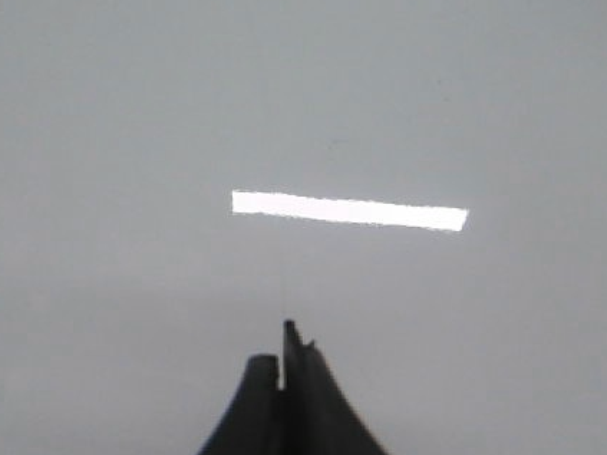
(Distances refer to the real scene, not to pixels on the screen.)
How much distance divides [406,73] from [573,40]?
78mm

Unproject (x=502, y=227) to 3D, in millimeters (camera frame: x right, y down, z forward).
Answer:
(90, 0, 323)

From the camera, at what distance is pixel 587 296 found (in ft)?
1.05

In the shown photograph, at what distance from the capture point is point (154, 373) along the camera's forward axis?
316mm

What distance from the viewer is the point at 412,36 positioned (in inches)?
12.94

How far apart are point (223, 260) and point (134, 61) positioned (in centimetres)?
10.1

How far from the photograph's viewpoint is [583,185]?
32.6cm

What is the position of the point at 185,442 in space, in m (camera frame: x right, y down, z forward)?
(-0.052, 0.095, 0.315)

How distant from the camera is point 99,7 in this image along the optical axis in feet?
1.07

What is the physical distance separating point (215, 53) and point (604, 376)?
22.5 centimetres

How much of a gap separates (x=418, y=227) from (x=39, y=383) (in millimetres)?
184

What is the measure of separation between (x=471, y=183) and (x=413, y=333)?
7.3 centimetres

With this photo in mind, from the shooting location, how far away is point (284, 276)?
1.050ft

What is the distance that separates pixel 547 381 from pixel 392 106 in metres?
0.14

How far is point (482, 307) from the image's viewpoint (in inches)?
12.55

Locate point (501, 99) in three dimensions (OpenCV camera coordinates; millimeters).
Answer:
(91, -59, 328)

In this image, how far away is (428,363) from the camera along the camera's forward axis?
1.037 ft

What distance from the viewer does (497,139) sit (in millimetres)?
326
